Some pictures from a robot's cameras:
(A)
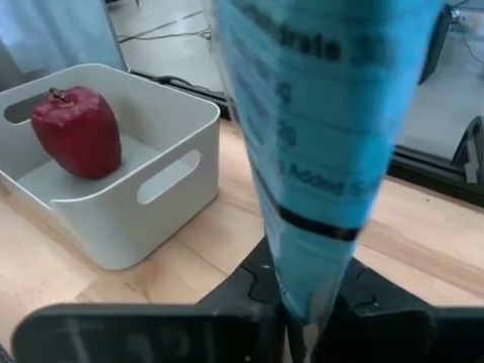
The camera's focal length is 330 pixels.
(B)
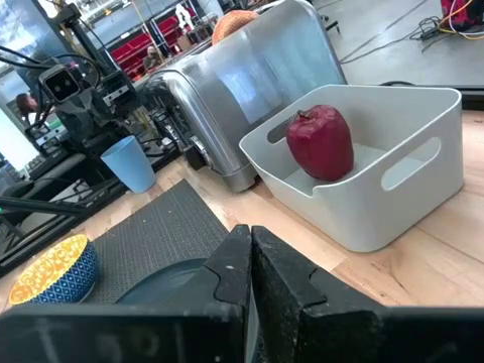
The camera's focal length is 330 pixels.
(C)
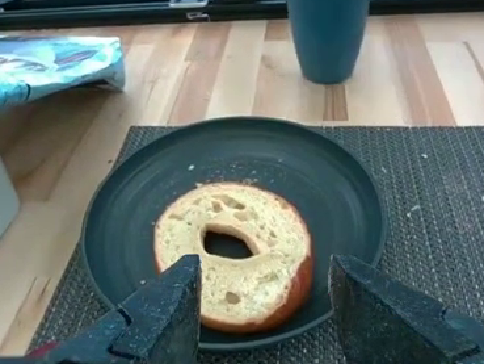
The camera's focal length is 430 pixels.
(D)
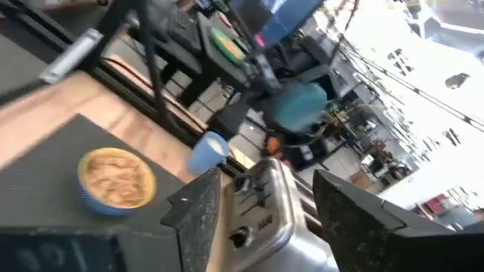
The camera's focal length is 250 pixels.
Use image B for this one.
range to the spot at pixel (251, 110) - 43.2 cm
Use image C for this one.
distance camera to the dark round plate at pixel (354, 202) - 29.5 cm
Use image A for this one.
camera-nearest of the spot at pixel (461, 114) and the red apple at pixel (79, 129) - The red apple at pixel (79, 129)
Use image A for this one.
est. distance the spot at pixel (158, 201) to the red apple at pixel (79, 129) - 11.0 cm
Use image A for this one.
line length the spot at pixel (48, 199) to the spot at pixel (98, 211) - 14.8 cm
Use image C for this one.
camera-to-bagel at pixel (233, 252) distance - 27.7 cm
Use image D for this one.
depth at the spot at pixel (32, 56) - 51.7 cm
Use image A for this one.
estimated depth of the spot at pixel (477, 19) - 271.3 cm
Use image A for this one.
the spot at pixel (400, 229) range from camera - 25.0 cm
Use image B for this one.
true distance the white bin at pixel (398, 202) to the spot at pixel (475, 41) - 309.8 cm
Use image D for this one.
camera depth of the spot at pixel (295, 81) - 38.3 cm
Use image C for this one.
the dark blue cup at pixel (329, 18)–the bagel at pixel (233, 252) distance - 22.9 cm
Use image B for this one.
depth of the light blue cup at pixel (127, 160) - 63.6 cm
